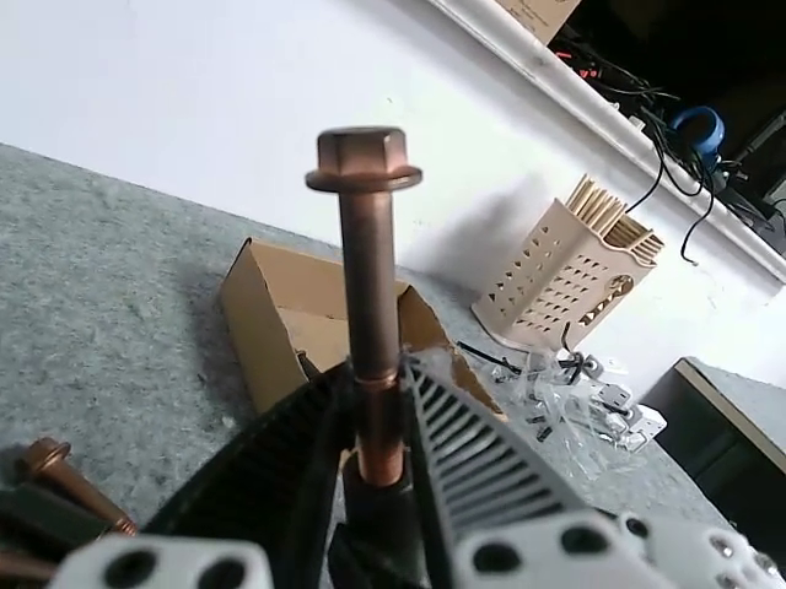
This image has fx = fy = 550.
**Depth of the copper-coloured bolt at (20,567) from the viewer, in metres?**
About 0.179 metres.

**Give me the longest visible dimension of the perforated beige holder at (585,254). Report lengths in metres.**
About 0.212 metres.

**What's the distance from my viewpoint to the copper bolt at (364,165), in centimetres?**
About 10.0 centimetres.

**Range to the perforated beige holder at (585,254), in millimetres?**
About 579 millimetres.

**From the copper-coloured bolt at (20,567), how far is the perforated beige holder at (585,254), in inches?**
About 20.9 inches.

